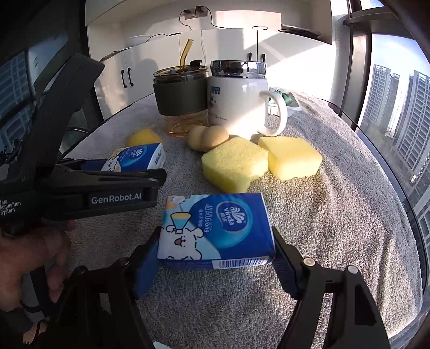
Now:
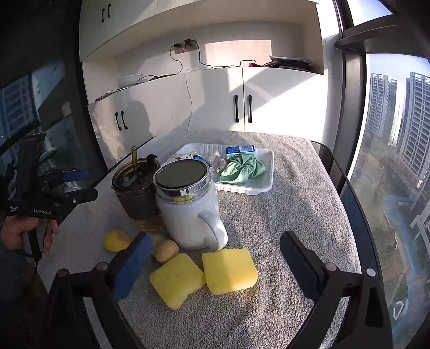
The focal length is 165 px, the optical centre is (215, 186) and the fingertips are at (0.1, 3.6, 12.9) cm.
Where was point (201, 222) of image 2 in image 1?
[260, 102]
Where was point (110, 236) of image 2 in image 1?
[139, 133]
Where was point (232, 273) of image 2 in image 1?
[299, 152]
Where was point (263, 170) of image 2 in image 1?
[289, 100]
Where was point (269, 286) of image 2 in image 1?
[329, 177]
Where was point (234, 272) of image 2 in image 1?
[299, 151]
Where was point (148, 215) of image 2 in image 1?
[189, 110]
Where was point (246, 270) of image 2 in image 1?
[310, 151]
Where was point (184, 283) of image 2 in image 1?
[251, 159]
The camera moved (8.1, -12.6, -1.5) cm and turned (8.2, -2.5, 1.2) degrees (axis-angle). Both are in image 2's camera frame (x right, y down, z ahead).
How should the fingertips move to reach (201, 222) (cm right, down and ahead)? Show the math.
Same point in image 1: (260, 102)
Lens distortion: too large to triangulate
Estimated depth ≈ 20.8 cm
Right of the camera = (x − centre x) × depth / focal length = (201 − 215) × 20.8 / 165 = -1.8 cm
Down from the camera = (y − centre y) × depth / focal length = (222 − 186) × 20.8 / 165 = 4.5 cm
Offset = (right, down, depth) − fingertips = (-1.8, 4.5, 20.8) − (0.1, 3.6, 12.9) = (-1.9, 0.9, 7.9) cm
Would the fingertips close on that exact spot? no
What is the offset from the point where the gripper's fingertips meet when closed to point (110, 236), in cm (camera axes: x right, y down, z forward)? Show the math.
Same point in image 1: (139, 133)
Lens distortion: too large to triangulate
Estimated depth ≈ 23.1 cm
Right of the camera ≈ -18.0 cm
Down from the camera ≈ 8.5 cm
Offset = (right, down, depth) − fingertips = (-18.0, 8.5, 23.1) − (0.1, 3.6, 12.9) = (-18.1, 4.9, 10.2) cm
Would the fingertips close on that exact spot? no
